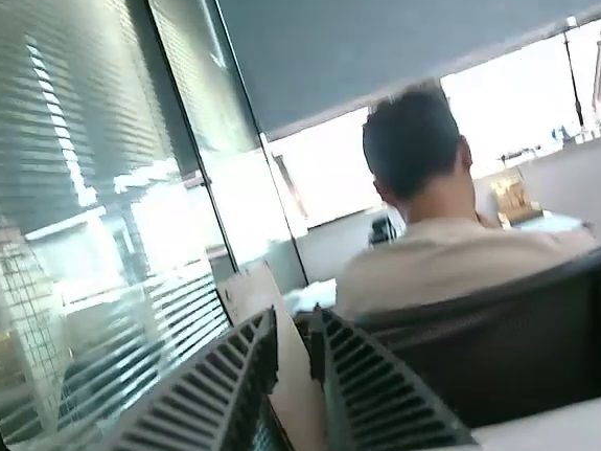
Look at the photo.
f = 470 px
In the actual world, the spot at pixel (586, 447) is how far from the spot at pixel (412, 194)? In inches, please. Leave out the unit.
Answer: 17.1
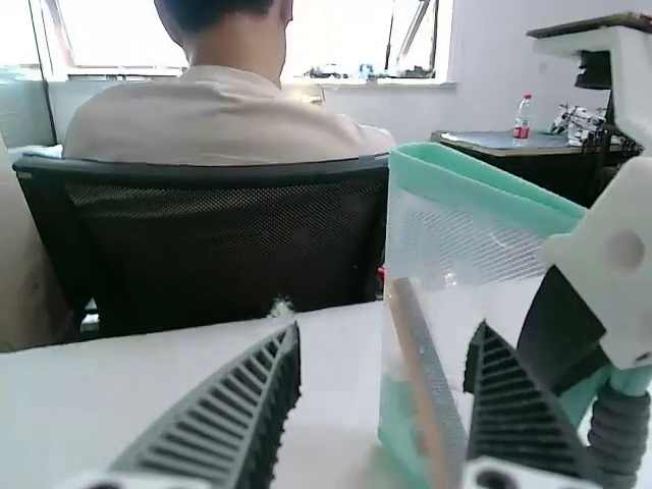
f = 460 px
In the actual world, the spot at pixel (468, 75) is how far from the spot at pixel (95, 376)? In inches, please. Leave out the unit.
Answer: 110.7
